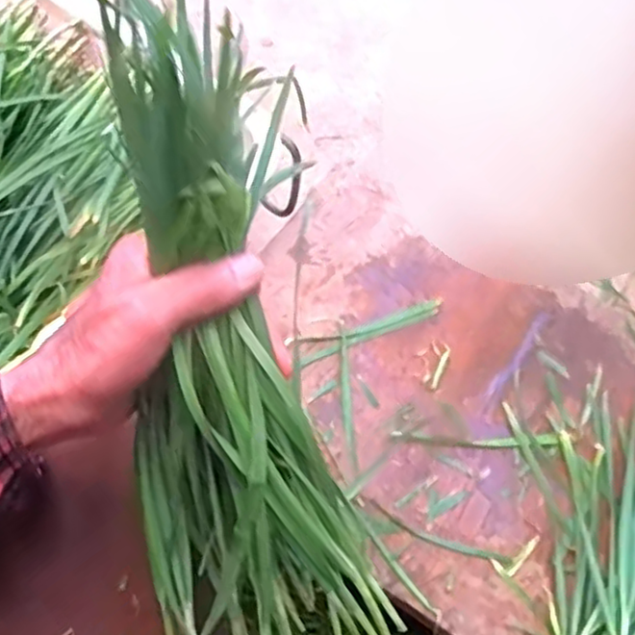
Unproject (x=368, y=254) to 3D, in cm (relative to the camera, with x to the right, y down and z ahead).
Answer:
(4.8, -6.2, 71.1)

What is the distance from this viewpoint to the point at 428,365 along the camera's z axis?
25.81 inches

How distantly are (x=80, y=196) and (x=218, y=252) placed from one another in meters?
0.375

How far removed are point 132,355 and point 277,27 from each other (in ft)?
3.685

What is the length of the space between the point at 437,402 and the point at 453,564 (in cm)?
14.3

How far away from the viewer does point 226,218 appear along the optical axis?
340mm

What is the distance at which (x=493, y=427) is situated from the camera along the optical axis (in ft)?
2.058

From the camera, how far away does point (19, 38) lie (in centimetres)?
72.0

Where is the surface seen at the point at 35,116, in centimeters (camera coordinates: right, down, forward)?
(-29.4, -20.8, 70.4)

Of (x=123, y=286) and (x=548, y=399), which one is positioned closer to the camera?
(x=123, y=286)

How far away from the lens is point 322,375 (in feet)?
2.099

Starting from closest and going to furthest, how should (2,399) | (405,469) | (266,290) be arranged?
(2,399) < (405,469) < (266,290)

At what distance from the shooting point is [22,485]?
0.344 meters

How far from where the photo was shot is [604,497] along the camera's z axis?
23.42 inches

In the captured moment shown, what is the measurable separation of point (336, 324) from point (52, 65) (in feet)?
1.323

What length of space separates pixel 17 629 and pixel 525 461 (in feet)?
1.418

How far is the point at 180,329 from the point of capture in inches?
13.03

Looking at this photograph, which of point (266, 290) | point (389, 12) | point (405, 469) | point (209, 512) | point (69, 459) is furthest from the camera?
point (389, 12)

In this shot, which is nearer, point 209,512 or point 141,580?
point 209,512

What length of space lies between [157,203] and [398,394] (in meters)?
0.377

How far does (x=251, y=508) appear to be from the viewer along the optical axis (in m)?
0.334

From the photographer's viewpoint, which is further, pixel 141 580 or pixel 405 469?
pixel 405 469

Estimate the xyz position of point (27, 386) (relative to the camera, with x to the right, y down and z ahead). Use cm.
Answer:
(-14.0, 3.3, 31.8)
